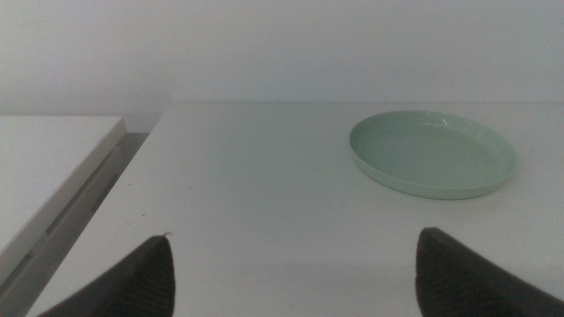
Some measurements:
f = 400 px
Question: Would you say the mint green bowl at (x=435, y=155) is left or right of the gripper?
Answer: right

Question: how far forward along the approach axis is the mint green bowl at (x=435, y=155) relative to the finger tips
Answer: around 34.5 cm

